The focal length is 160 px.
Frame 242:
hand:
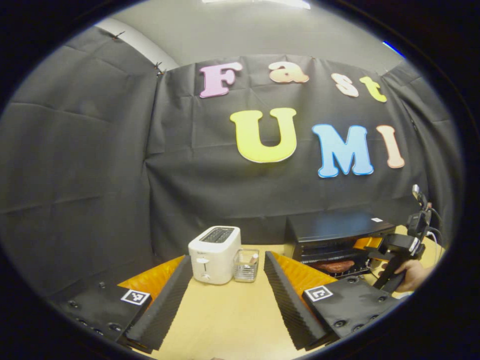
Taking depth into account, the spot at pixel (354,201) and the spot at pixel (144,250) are 118.1 cm apart.
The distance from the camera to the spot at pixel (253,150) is 80.2 cm.
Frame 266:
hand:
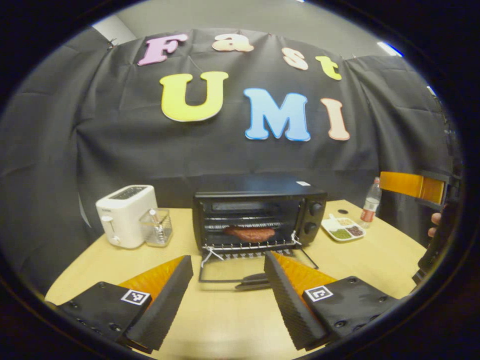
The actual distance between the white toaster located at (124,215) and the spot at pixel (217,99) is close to 69.8 cm.
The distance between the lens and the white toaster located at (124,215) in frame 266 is 36.4 cm.
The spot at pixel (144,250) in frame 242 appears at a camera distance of 66.6 cm.
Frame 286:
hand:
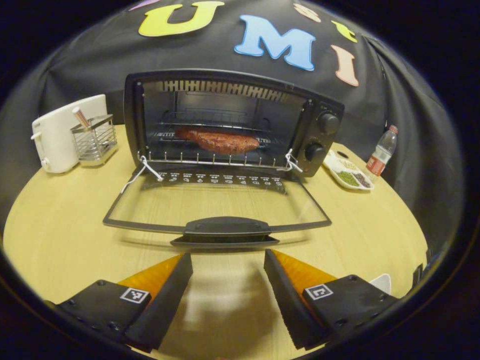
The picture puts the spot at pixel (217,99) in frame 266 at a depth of 69.6 cm.
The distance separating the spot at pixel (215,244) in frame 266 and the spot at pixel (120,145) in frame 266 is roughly 70.6 cm.
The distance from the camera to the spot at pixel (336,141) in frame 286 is 70.2 cm.
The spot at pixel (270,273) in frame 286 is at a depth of 11.7 cm.
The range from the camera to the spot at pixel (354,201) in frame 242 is 72.0 cm.
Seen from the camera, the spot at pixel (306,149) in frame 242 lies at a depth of 77.5 cm.
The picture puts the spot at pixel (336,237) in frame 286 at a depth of 21.4 cm.
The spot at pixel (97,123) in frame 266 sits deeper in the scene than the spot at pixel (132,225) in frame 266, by 16.9 cm.
